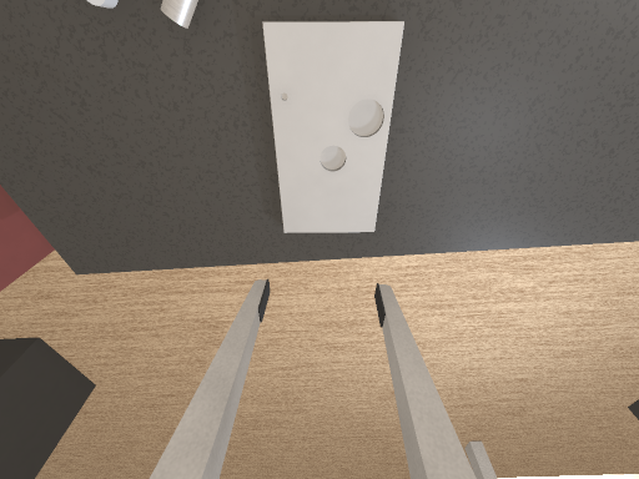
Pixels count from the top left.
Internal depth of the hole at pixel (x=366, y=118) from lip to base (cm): 0.5
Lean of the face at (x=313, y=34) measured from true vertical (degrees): 90
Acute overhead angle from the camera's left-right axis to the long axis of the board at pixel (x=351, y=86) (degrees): 90
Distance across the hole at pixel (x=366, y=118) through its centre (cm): 3.5
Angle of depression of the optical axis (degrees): 54
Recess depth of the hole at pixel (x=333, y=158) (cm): 0.6
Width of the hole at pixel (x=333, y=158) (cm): 2.8
